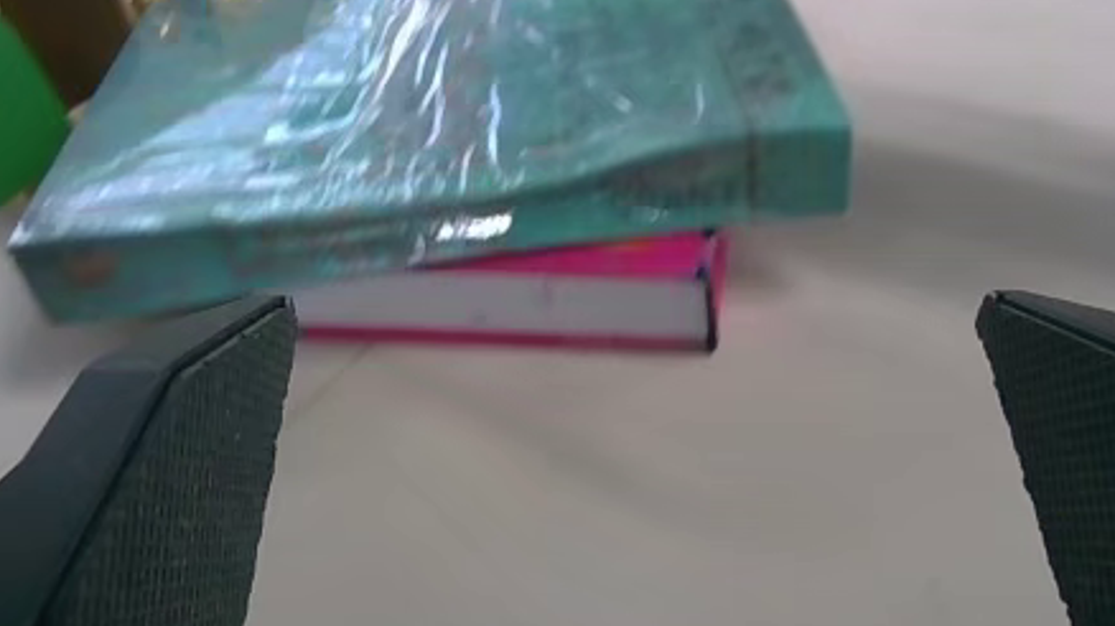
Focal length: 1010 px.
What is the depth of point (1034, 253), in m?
0.293
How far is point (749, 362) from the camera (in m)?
0.276
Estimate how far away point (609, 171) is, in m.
0.260
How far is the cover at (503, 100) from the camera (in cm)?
29.9
